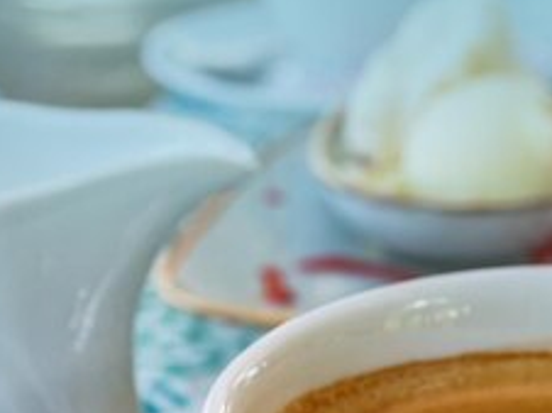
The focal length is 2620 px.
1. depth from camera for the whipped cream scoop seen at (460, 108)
62.1 cm
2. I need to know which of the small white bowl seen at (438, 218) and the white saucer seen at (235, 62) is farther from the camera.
the white saucer
